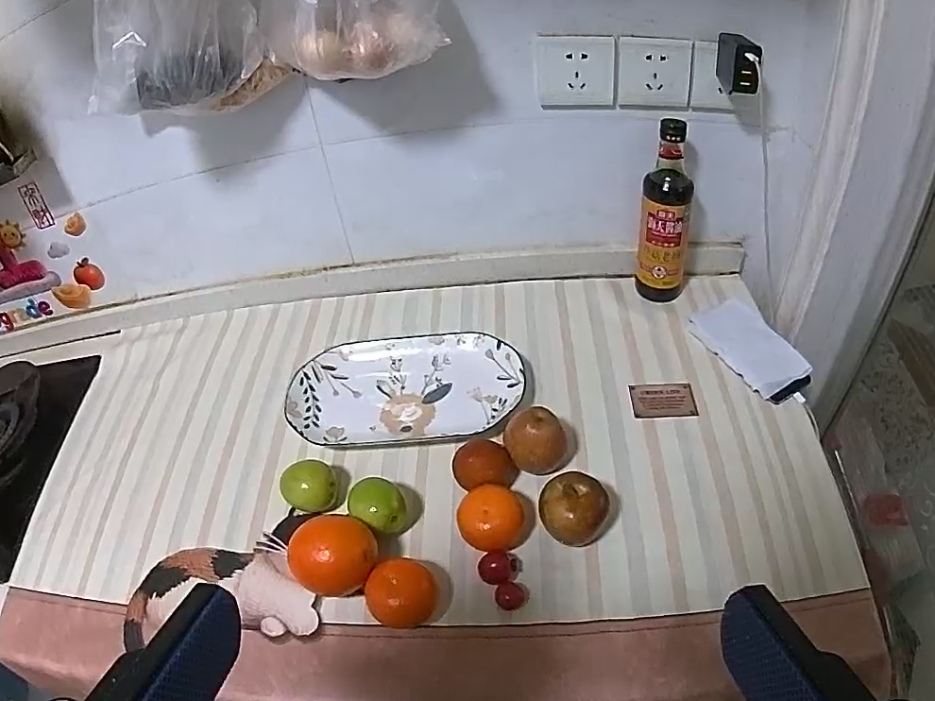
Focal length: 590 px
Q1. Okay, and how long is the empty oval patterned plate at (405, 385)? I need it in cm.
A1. ~28.5 cm.

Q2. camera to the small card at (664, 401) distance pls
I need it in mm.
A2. ~635 mm.

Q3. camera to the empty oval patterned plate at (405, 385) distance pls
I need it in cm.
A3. ~67.4 cm.

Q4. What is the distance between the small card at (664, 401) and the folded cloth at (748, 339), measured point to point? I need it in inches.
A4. ~5.9 in.

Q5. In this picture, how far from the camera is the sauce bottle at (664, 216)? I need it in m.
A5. ~0.638 m.

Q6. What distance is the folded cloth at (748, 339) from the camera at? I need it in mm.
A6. ~662 mm.

